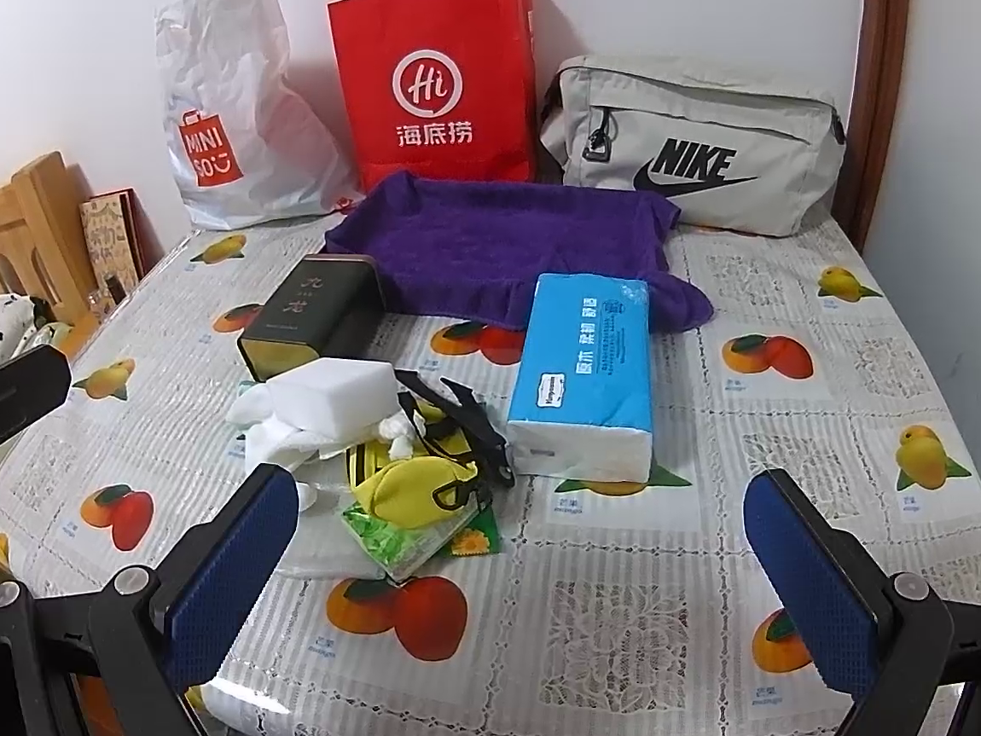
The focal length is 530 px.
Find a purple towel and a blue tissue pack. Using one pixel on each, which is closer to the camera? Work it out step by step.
Purple towel: pixel (456, 249), depth ≈ 56.0 cm
Blue tissue pack: pixel (579, 418), depth ≈ 30.4 cm
Compare the depths: 30.4 < 56.0
Closer: blue tissue pack
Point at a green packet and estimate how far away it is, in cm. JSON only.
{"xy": [399, 549], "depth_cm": 26.6}
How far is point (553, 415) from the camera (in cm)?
30.6
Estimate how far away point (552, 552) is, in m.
0.291
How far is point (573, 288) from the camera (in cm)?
39.9
